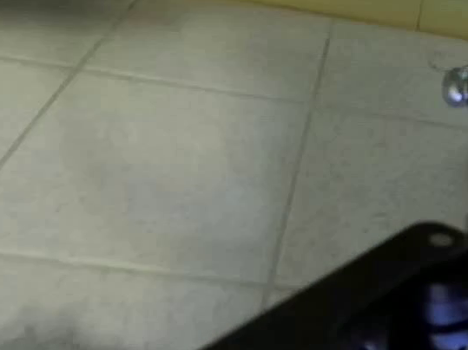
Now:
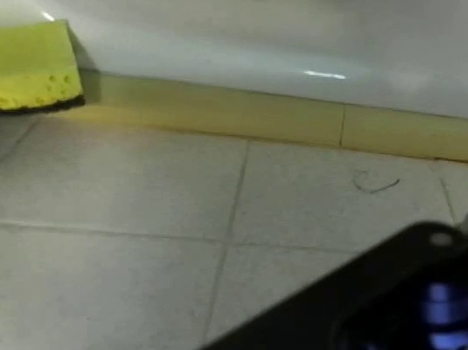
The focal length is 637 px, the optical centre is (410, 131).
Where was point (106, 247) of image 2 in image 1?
[209, 101]
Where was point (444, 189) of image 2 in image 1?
out of view
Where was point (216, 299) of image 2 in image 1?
[303, 151]
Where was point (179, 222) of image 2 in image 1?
[270, 85]
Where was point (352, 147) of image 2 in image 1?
[428, 30]
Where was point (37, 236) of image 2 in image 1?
[152, 88]
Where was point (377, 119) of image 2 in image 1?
[454, 4]
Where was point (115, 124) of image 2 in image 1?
out of view
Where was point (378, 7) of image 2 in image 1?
out of view
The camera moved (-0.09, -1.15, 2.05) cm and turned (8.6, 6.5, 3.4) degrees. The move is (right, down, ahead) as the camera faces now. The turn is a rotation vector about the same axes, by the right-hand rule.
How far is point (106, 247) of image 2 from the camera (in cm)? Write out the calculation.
Match in image 1: (209, 101)
Lens distortion: small
Without the rotation = (209, 101) rotated by (-8.6, -6.5, -3.4) degrees = (126, 213)
Shift in y = 213 − 247 = -34 px
Pixels from centre = 213 − 131 = 82 px
Depth = (focal length × move down − pixels from centre × move ahead) / shift = (637 × (-1.15) − 82 × 2.05) / (-34) = (-732.55 − 168.1) / (-34) = -900.65 / (-34) = 26.5 cm
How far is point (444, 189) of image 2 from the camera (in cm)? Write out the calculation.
Match in image 1: out of view, so can't triangulate
Depth ≈ 35.6 cm
